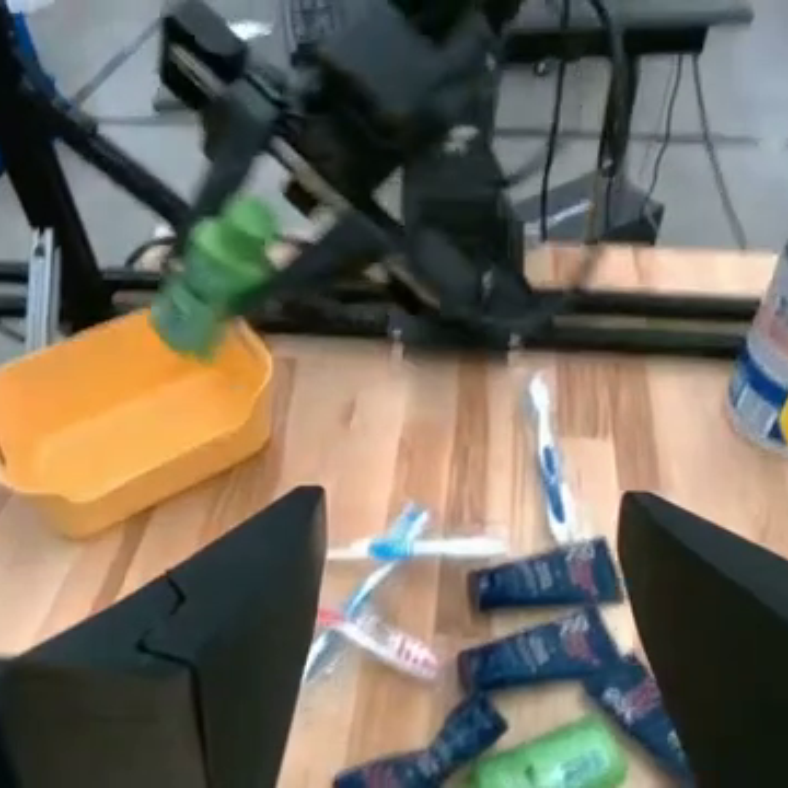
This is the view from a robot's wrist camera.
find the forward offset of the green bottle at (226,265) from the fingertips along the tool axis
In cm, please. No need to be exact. 22
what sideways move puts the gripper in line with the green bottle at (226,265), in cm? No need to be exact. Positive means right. -9
